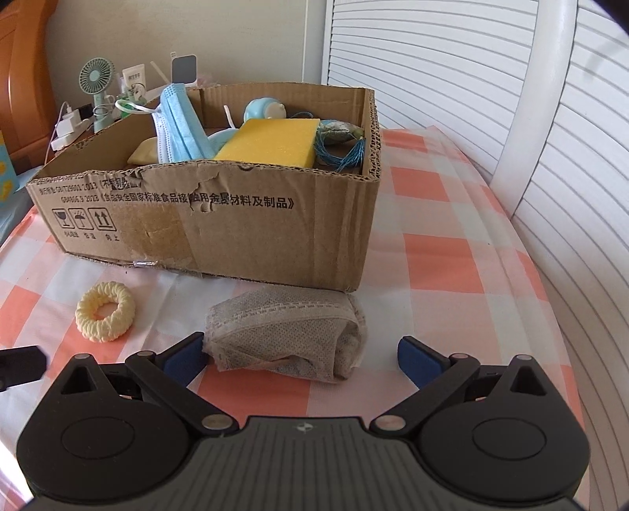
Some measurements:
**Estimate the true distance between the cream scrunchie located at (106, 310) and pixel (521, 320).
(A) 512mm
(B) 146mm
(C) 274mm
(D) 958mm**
C

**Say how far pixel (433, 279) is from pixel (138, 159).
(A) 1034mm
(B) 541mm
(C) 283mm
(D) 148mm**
C

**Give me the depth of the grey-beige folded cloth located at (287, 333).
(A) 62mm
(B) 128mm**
B

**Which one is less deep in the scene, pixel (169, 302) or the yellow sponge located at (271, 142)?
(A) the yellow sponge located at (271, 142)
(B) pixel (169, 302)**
B

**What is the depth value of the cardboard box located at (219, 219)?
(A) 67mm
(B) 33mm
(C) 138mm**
C

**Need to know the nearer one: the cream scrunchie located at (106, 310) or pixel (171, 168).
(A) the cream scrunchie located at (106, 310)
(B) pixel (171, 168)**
B

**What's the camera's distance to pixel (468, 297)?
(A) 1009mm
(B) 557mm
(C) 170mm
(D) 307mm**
C

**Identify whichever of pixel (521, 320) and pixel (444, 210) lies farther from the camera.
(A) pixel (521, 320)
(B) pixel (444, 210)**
B

